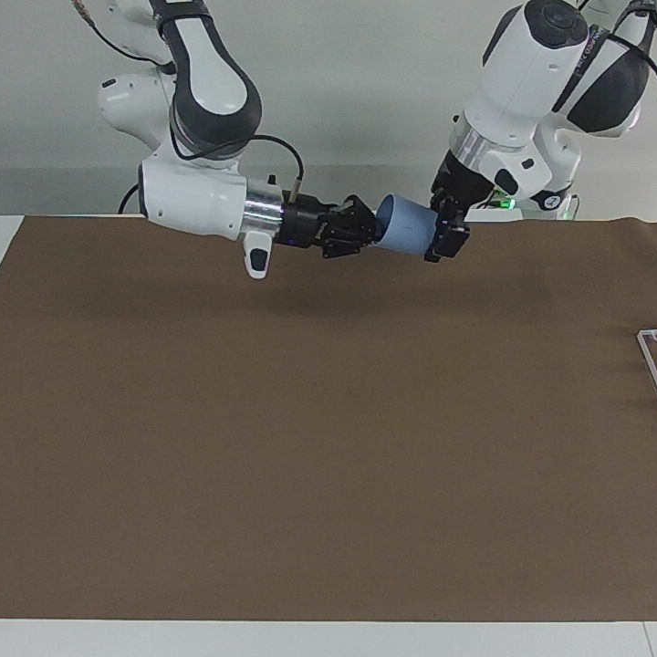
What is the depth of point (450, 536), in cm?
85.3
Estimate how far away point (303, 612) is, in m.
0.784
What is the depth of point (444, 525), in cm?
86.2
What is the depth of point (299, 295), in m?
1.116
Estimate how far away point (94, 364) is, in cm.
101.6
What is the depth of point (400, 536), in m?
0.850
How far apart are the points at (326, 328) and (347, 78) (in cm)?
91.9
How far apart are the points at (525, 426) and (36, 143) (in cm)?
170.7
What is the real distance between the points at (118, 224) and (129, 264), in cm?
12.4
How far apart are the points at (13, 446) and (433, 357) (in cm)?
72.9
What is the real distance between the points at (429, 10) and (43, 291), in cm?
117.8
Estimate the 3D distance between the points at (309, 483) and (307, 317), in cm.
32.9
